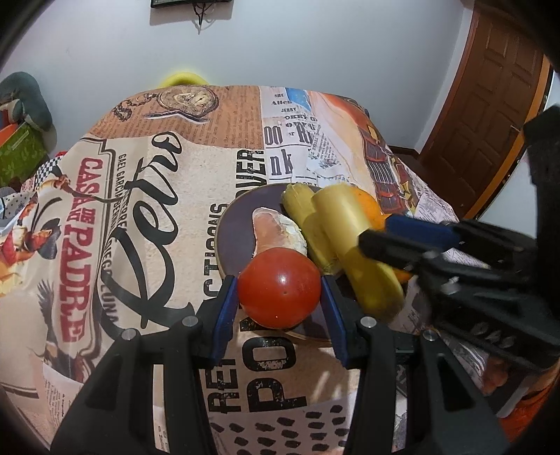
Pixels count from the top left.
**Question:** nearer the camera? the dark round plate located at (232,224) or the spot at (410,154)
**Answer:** The dark round plate located at (232,224), by the look of it.

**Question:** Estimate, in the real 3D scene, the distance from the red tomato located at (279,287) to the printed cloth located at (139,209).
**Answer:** ~17.4 cm

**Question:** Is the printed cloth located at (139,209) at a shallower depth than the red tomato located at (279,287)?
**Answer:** No

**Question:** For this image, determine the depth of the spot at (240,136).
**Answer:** Depth: 33.4 cm.

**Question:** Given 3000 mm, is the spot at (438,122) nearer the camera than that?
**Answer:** Yes

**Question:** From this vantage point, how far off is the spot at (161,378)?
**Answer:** Close to 10.9 cm.

